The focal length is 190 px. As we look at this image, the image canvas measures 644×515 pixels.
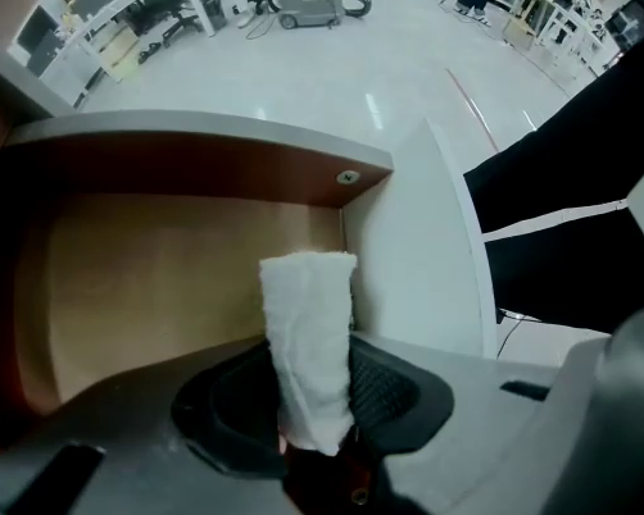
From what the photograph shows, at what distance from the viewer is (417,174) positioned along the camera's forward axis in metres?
0.084

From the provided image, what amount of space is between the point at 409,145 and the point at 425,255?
2.18 inches

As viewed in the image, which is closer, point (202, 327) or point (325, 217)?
point (202, 327)

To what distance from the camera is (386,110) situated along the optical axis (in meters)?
0.725

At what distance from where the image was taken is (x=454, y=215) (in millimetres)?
71

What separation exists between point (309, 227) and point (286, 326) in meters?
0.070

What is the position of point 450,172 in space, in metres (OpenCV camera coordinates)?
(0.056, -0.035, 0.070)

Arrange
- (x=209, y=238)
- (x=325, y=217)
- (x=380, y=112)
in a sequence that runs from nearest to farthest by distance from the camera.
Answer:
1. (x=209, y=238)
2. (x=325, y=217)
3. (x=380, y=112)

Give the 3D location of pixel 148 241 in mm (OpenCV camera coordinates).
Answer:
(-97, -7, 85)

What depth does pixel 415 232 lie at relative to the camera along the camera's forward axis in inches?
3.50

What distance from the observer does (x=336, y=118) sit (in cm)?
72.6

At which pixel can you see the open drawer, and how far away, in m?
[149, 286], 0.084 m

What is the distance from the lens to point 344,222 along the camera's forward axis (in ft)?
0.458

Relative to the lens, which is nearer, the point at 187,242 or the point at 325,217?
the point at 187,242

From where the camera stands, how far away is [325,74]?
75.8cm

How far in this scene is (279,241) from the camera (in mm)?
119

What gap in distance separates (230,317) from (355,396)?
78mm

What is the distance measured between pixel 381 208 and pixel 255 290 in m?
0.093
